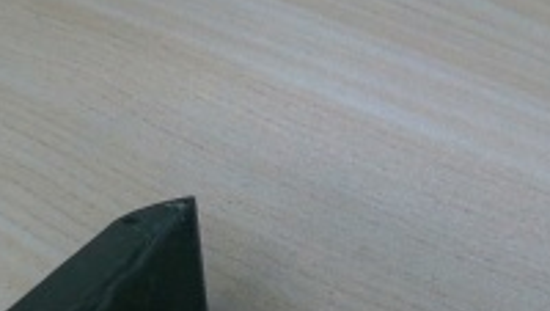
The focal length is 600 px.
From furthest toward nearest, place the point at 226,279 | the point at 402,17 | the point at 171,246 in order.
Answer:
the point at 402,17 > the point at 226,279 > the point at 171,246

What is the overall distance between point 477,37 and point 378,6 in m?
0.02

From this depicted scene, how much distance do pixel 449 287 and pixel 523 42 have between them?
0.06m

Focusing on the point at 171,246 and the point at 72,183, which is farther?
the point at 72,183

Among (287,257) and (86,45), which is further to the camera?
(86,45)

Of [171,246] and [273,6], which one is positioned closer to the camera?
[171,246]

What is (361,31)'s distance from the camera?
0.445ft

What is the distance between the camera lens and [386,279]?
4.11 inches

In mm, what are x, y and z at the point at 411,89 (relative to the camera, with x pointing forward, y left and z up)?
(125, -29, 14)

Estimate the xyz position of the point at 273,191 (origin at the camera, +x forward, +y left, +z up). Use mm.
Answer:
(118, 0, -7)

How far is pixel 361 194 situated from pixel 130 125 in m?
0.05

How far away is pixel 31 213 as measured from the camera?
0.12 m

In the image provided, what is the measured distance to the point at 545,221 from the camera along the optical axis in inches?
4.10

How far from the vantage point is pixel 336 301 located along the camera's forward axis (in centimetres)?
10.4

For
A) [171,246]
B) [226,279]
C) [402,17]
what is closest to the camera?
[171,246]

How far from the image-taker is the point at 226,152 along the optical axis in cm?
12.4

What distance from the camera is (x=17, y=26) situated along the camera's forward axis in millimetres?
152

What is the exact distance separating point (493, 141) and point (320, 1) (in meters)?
0.05

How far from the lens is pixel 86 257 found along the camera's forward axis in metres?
0.07

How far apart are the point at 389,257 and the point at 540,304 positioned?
0.03 meters

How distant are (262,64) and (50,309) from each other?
8.1 centimetres

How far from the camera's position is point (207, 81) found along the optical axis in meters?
0.14

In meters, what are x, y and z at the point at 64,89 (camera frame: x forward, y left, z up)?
(0.139, 0.043, 0.014)
